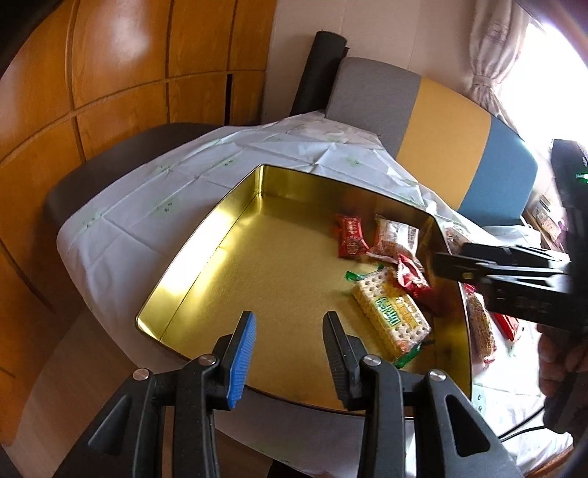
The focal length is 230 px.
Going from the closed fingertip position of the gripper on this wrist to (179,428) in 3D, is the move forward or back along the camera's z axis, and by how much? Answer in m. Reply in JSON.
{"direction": "back", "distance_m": 0.087}

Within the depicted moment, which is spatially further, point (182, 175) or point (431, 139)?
point (431, 139)

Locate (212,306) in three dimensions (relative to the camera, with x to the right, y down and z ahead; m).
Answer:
(-0.074, 0.048, 0.208)

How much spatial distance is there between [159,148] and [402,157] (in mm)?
942

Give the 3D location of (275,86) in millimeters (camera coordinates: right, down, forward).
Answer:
(-84, -1068, 1131)

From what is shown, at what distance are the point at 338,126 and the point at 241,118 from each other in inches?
25.93

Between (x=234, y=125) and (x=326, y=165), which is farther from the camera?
(x=234, y=125)

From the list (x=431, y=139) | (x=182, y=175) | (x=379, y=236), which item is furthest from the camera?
(x=431, y=139)

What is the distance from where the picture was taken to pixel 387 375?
0.218 feet

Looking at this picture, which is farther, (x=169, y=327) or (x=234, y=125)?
(x=234, y=125)

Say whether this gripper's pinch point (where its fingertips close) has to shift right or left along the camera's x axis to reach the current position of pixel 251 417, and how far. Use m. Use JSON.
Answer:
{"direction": "left", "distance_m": 0.030}

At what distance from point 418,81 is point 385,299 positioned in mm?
1040

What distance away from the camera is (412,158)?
2.743 feet

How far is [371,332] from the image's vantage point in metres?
0.209

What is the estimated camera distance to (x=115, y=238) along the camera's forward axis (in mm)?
247

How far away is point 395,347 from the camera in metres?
0.177

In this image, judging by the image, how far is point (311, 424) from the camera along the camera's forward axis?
14.9 cm

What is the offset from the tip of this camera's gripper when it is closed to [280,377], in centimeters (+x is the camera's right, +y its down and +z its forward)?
(-0.7, 6.6, 4.1)

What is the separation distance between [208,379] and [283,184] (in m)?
0.301

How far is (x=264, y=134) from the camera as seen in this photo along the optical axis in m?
0.544

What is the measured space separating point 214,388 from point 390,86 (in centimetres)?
113.4

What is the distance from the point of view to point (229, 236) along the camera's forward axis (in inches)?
10.74

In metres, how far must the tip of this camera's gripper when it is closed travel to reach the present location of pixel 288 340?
0.077

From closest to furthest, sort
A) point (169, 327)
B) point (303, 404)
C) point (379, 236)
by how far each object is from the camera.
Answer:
point (303, 404) → point (169, 327) → point (379, 236)

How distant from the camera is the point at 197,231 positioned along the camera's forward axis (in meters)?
0.203

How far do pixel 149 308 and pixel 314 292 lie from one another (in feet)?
0.525

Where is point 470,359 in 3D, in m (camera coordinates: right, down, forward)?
(0.161, 0.091, 0.137)
